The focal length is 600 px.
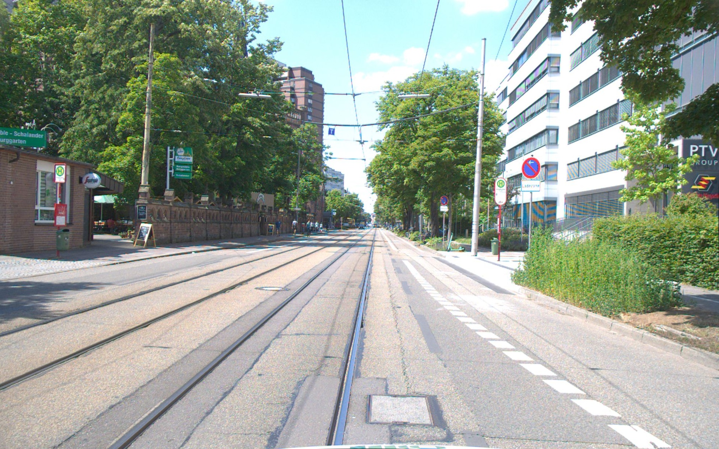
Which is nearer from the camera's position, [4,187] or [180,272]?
[180,272]

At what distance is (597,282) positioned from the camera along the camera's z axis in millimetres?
12390

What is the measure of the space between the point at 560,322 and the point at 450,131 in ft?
98.5

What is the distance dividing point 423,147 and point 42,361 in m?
33.5

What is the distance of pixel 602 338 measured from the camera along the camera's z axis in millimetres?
9137

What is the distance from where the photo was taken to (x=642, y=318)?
33.4 feet

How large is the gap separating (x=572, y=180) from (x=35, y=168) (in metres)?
42.5

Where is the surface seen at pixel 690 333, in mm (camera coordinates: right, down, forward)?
(4607, 1524, 8563)

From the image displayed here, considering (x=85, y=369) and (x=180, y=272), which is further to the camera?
(x=180, y=272)

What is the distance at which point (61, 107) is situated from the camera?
169 feet

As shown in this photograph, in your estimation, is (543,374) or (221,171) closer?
(543,374)

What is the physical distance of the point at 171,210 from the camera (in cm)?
3314

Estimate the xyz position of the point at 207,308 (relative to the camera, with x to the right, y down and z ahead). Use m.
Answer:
(-2.77, 1.46, 10.63)

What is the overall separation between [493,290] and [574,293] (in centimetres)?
346

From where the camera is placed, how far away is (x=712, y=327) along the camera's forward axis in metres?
8.92

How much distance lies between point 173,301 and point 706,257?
13523 millimetres

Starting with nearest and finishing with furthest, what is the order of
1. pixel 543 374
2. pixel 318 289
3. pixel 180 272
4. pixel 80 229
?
pixel 543 374
pixel 318 289
pixel 180 272
pixel 80 229

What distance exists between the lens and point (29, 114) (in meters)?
61.0

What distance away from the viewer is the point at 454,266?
82.3ft

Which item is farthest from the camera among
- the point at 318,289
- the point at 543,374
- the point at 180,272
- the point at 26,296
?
the point at 180,272

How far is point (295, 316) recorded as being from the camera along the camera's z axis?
390 inches

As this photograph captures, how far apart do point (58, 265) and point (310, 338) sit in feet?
47.1

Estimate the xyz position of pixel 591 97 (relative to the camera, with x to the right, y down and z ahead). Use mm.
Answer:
(17754, -9259, 47567)
